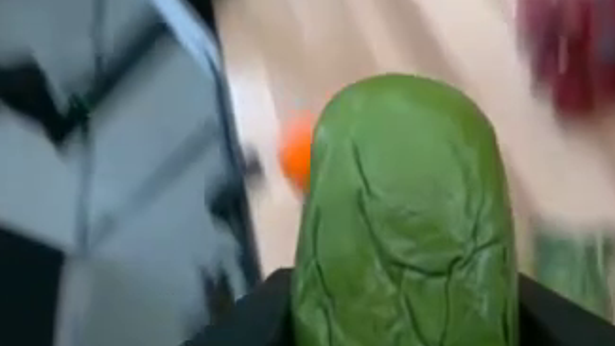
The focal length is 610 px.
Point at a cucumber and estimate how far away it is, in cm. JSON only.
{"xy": [404, 282], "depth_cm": 8.1}
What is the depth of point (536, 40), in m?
0.29
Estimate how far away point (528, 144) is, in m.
0.33
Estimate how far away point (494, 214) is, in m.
0.08
